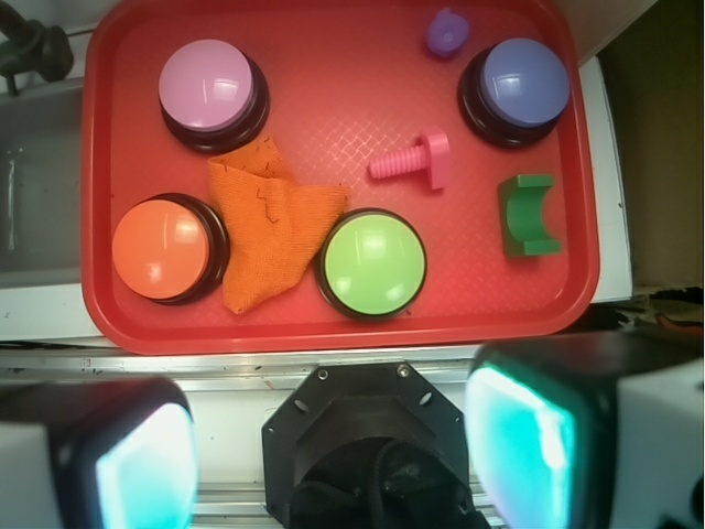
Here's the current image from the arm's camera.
The camera is separated from the red tray seen at (x=331, y=324) by 27.0 centimetres.
The red tray seen at (x=331, y=324) and the pink button seen at (x=210, y=88) sit about 18.3 centimetres from each other.
The Euclidean distance from the pink toy bolt seen at (x=415, y=161) to the purple-blue button seen at (x=514, y=86) measures 9.1 centimetres.
Of the two, the pink button seen at (x=210, y=88) and the green arch block seen at (x=529, y=216), the one nearest the camera is the pink button.
The distance from the camera to the purple-blue button seen at (x=514, y=86) is 25.5 centimetres.
The z-distance from the camera to pixel (x=440, y=248) is 27.7 centimetres.
A straight line from the orange cloth seen at (x=270, y=225) to the green button seen at (x=373, y=262) would be 7.4 centimetres long.
The green button seen at (x=373, y=262) lies at roughly 24.5 centimetres from the camera.
